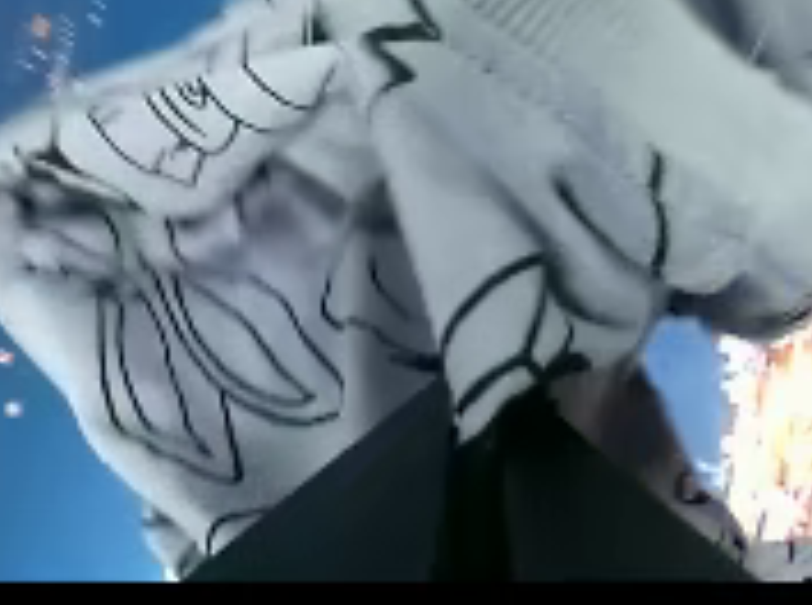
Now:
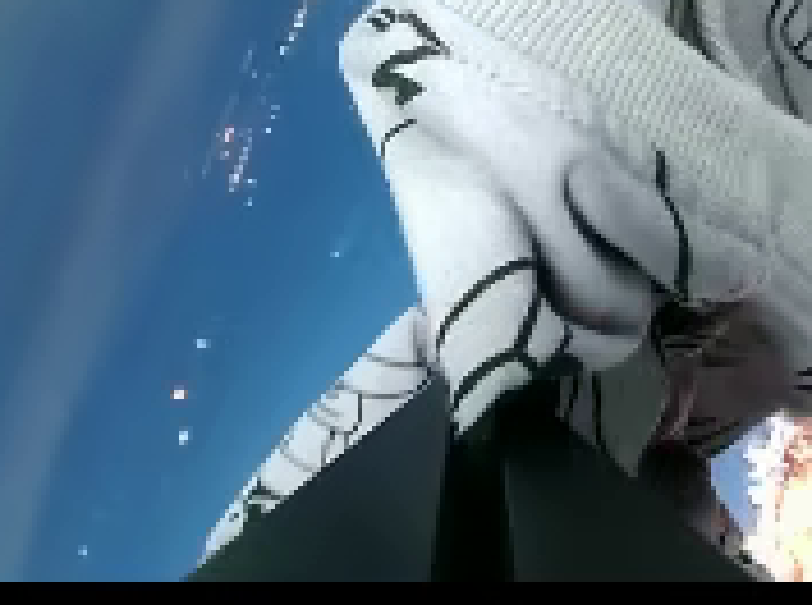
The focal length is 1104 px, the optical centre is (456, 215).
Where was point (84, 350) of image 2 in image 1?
out of view
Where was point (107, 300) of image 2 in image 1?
out of view
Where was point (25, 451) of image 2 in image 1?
out of view
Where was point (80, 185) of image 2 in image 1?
out of view
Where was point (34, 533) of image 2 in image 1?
out of view
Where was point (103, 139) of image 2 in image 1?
out of view
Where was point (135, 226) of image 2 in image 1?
out of view
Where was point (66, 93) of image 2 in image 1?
out of view
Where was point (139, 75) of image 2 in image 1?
out of view
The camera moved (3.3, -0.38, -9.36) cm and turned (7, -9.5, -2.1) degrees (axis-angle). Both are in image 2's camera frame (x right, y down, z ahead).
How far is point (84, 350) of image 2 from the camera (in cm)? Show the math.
Same point in image 1: out of view, so can't triangulate
Depth ≈ 55.6 cm
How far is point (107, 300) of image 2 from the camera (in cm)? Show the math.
Same point in image 1: out of view, so can't triangulate
Depth ≈ 56.1 cm
